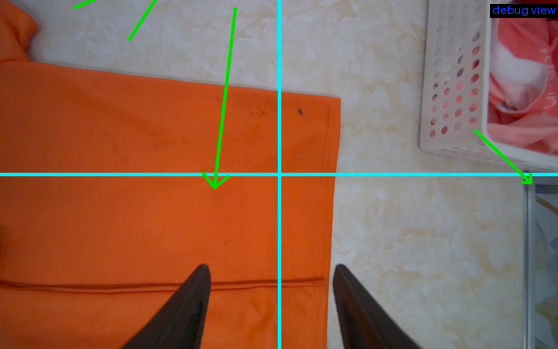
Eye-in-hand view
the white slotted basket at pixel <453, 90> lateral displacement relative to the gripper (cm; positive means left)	-20.3
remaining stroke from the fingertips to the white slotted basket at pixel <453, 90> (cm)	17.4
